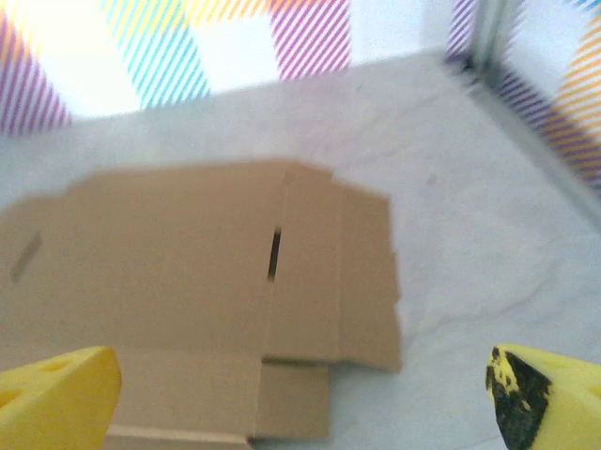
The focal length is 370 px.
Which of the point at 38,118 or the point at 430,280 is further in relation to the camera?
the point at 38,118

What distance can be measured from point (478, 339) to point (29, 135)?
52.3 centimetres

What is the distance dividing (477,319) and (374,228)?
0.296 ft

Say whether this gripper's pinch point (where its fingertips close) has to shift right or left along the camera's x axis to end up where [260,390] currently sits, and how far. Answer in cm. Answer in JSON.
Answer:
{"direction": "left", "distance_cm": 2.1}

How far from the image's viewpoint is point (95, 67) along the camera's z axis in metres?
0.414

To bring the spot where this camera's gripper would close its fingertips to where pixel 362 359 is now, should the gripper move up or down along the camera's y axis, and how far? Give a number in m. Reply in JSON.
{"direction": "down", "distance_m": 0.040}

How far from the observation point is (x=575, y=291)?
23.4 centimetres

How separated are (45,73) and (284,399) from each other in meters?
0.439

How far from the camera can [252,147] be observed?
0.375m

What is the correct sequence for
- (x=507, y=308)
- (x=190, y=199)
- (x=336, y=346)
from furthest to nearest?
(x=190, y=199), (x=507, y=308), (x=336, y=346)

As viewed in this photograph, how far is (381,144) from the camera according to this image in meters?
0.354

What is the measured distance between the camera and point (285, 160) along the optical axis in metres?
0.344

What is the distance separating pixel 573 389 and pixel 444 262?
20.0cm

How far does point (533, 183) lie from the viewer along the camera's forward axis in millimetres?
299

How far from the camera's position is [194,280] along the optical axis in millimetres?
246

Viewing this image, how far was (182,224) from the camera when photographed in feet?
0.921

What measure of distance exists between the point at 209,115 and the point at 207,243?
0.216 metres

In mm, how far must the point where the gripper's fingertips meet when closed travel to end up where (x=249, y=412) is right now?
120

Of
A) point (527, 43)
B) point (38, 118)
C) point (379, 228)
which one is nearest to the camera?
point (379, 228)

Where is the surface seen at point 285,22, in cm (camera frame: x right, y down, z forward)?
(-1.2, -23.0, 41.3)

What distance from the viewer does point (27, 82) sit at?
415 mm

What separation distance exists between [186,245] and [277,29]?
28.7cm

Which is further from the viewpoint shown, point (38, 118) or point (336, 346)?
point (38, 118)

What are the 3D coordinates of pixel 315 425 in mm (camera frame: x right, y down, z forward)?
(10, 104, 191)

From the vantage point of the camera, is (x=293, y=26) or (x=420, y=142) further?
(x=293, y=26)

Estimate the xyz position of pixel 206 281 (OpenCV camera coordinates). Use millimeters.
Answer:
(-60, 37, 245)

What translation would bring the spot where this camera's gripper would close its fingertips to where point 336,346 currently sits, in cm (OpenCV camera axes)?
(2.1, 3.3, 11.4)
